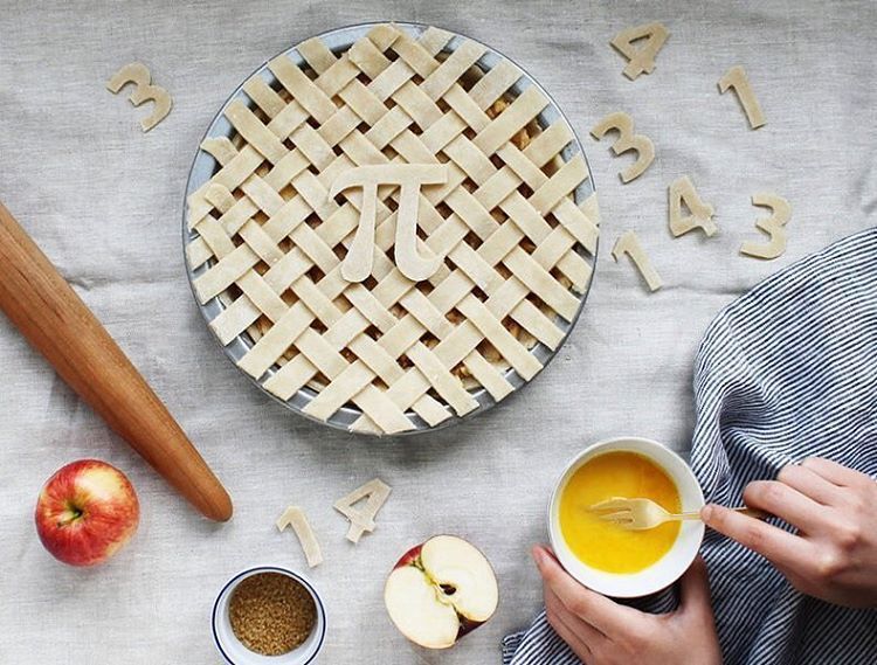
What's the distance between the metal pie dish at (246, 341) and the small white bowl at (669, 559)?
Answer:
31.0 centimeters
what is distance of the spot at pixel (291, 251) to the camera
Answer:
109.2 centimeters
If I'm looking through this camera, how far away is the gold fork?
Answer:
107.4 centimeters
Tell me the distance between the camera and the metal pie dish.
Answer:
109.5 centimeters
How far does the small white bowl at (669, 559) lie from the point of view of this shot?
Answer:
108.7 centimeters
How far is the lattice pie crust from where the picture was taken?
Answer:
108.9 centimeters
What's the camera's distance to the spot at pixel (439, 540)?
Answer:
111.0 centimeters
